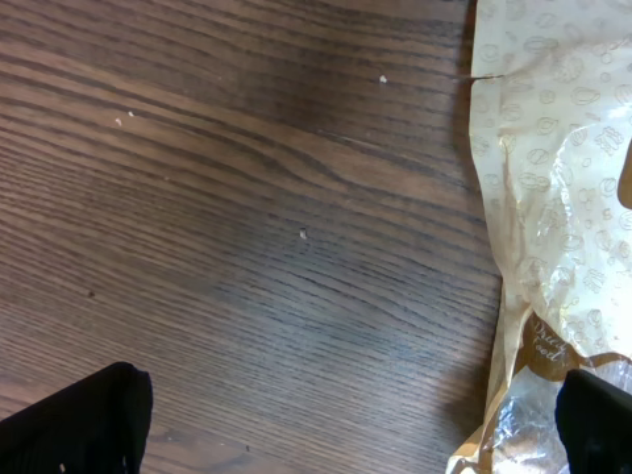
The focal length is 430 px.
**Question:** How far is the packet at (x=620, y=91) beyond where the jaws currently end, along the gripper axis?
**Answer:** Roughly 4.6 cm.

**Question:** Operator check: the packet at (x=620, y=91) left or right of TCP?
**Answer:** Right.

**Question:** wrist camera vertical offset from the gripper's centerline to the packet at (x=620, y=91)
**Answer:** Up by 5.8 cm.

